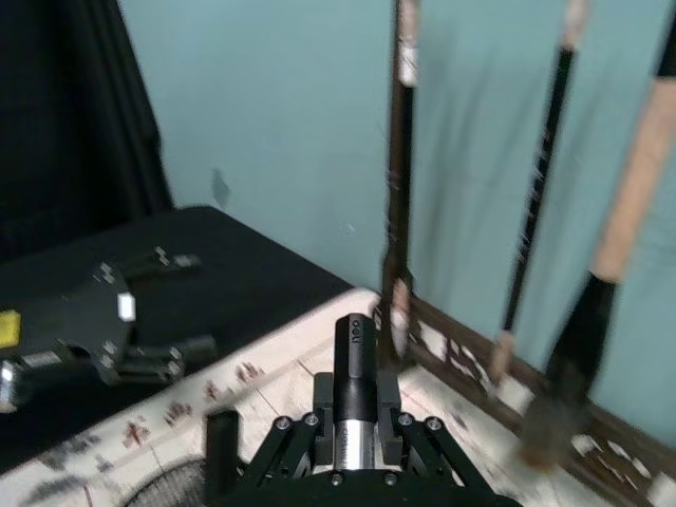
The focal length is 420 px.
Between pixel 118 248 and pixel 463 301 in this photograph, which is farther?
pixel 118 248

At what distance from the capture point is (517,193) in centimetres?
33.2

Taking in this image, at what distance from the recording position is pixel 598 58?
0.851 feet

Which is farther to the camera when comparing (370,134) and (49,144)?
(49,144)

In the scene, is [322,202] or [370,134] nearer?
[370,134]

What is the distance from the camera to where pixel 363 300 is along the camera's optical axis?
0.46 metres

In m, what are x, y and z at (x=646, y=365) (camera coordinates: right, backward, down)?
(0.237, -0.313, 0.086)

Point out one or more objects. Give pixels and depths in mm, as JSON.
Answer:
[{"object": "marker", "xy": [355, 363], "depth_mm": 159}]

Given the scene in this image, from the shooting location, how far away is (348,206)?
48.1 cm

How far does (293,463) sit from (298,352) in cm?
27.1

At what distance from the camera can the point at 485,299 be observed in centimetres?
39.8

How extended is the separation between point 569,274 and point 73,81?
89.6 cm

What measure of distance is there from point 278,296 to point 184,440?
0.18 m

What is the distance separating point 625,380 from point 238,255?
42.8cm

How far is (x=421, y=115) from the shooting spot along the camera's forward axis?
1.194ft

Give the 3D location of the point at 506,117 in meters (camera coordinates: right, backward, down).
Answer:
(0.129, -0.314, -0.103)

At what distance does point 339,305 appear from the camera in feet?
1.45

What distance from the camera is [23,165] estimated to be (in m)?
0.78
